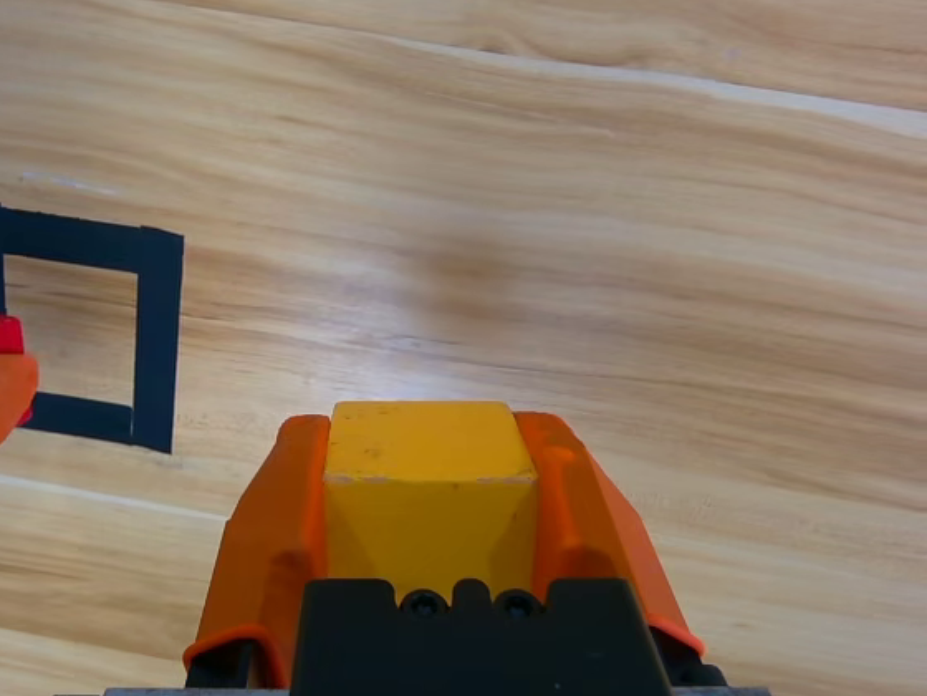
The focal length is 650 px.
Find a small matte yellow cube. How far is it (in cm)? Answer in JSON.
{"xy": [427, 479], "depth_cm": 11.7}
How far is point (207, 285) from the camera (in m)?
0.28
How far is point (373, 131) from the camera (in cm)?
25.9
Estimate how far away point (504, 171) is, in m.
0.26
